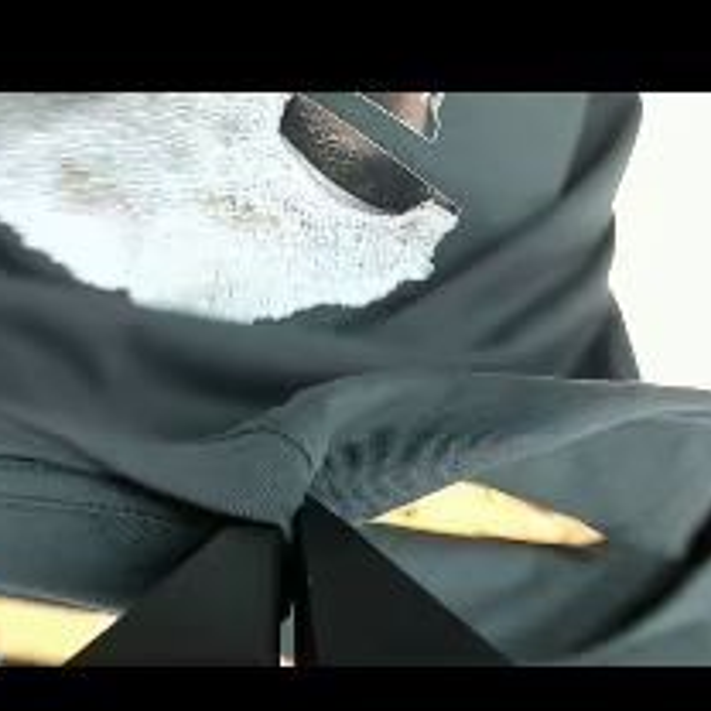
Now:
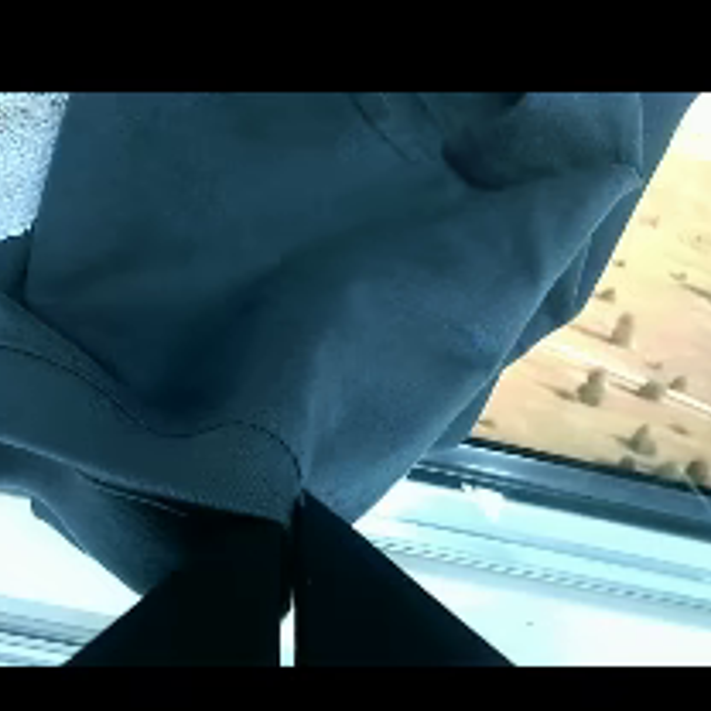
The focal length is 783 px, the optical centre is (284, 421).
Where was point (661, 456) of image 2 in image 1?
out of view
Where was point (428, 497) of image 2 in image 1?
out of view
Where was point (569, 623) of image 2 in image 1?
out of view
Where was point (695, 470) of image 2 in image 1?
out of view
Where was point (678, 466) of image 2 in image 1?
out of view
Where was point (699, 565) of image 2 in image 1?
out of view
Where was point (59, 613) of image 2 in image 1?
out of view
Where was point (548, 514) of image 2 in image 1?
out of view
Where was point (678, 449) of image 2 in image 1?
out of view
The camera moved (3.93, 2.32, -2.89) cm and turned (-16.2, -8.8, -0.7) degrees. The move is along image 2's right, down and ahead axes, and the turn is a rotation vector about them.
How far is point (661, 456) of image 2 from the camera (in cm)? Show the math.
Match in image 1: out of view, so can't triangulate
Depth ≈ 35.5 cm
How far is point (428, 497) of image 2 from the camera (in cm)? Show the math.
Match in image 1: out of view, so can't triangulate
Depth ≈ 37.1 cm
